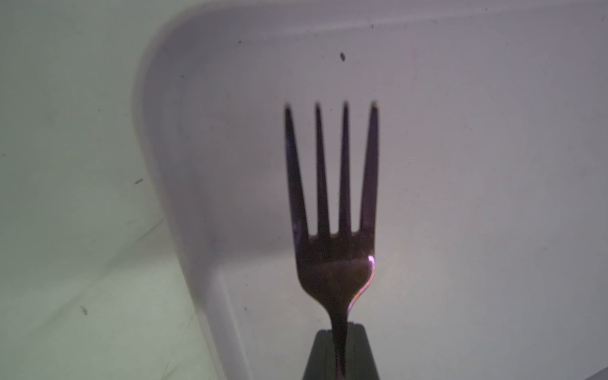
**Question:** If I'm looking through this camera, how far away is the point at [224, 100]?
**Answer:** The camera is separated from the point at [224, 100] by 10.2 centimeters.

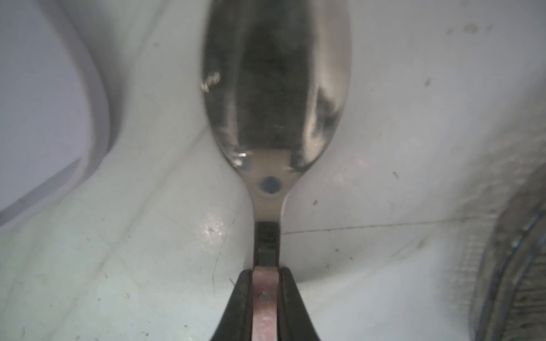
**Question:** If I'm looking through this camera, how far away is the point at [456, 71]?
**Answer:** The camera is separated from the point at [456, 71] by 6.0 centimeters.

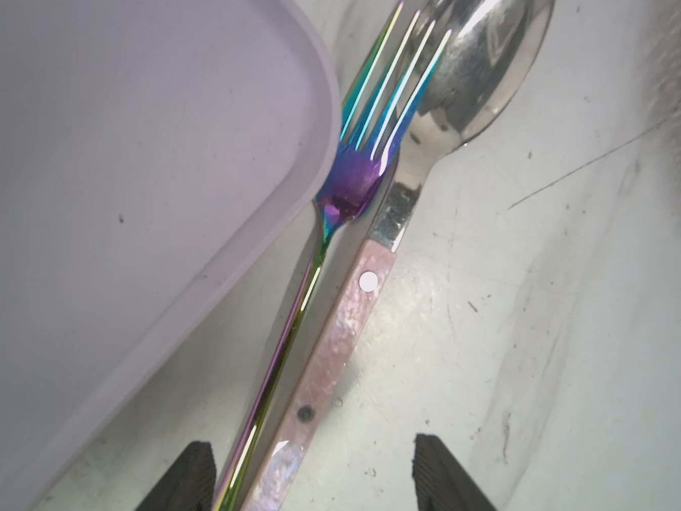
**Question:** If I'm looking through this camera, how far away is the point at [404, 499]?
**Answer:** The camera is separated from the point at [404, 499] by 13.5 centimeters.

